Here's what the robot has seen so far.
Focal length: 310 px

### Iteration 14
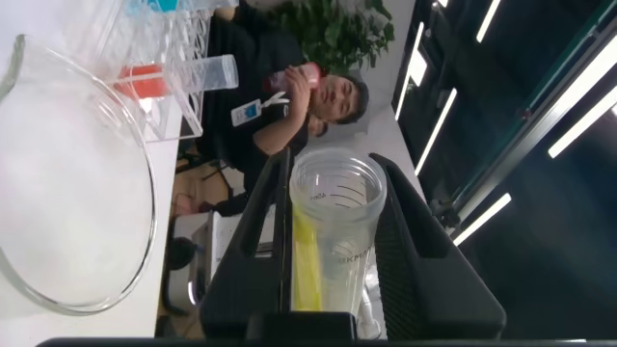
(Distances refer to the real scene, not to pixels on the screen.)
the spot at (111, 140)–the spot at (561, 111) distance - 3.6 metres.
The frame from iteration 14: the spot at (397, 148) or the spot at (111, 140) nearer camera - The spot at (111, 140).

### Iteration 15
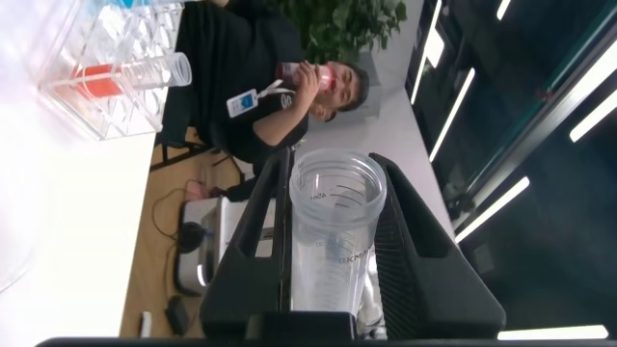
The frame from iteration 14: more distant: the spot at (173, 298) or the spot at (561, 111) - The spot at (561, 111).
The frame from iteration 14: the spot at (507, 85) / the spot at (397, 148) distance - 1.5 metres.

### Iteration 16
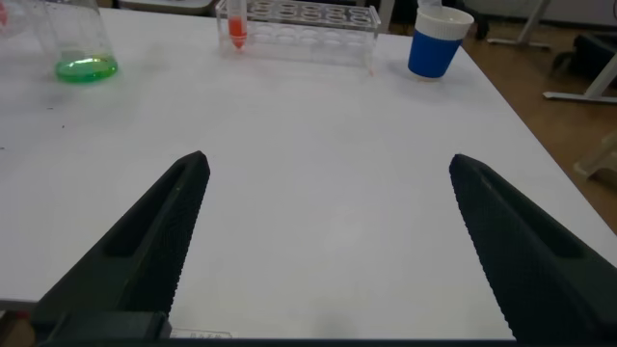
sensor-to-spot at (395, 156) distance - 0.4 metres.
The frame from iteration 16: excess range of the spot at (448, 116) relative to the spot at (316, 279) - 0.2 metres.
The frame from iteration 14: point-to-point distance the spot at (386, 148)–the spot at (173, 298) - 3.0 metres.
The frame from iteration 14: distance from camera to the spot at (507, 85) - 3.8 metres.
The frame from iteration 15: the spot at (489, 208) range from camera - 4.4 metres.
